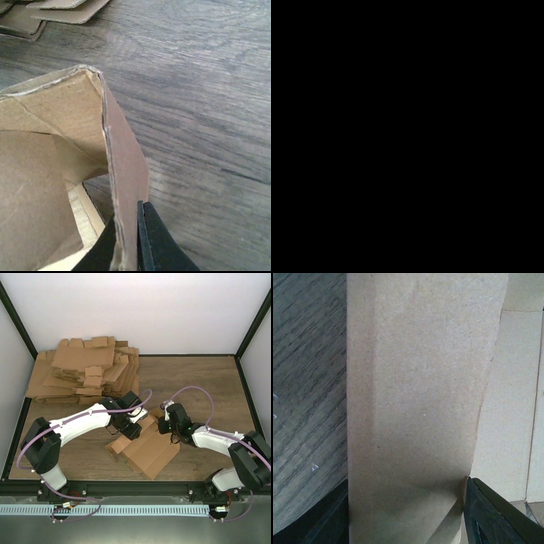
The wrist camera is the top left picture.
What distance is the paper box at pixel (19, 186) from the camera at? 9.2cm
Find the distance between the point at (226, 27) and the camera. 17.4cm
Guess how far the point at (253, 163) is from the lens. 14.0cm
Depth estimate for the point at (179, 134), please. 15.5cm
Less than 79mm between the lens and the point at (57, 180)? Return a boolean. False
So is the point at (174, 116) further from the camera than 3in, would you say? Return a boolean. True
